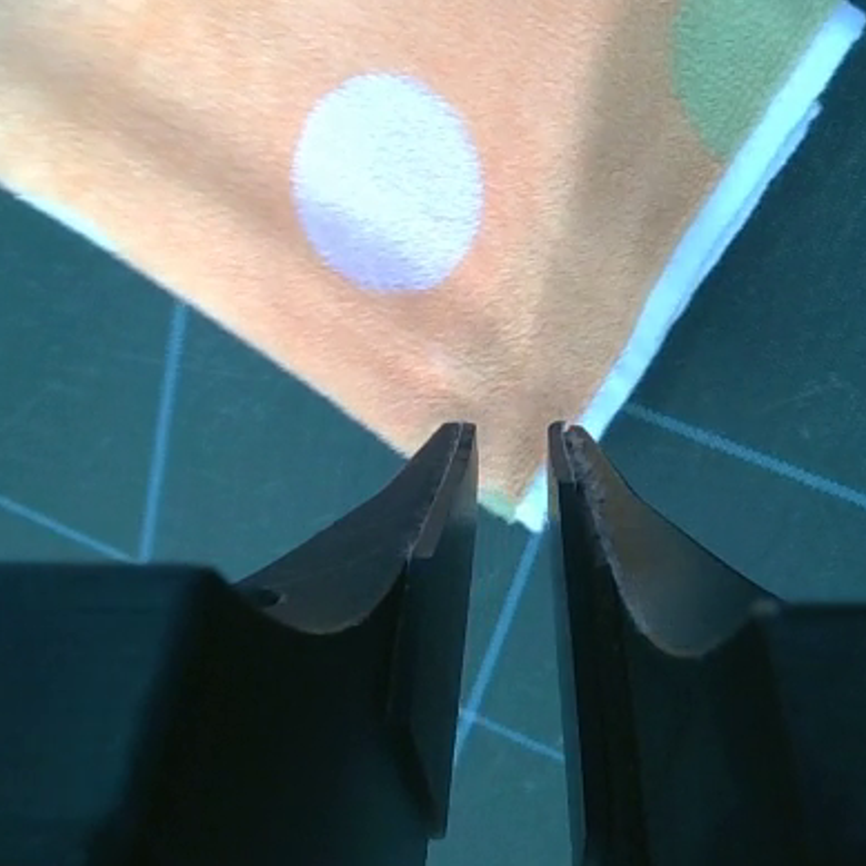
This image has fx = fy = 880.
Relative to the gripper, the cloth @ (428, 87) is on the left.
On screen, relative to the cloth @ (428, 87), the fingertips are lower.
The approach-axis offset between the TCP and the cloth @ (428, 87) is 0.071 metres.
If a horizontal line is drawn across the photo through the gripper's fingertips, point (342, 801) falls below it.
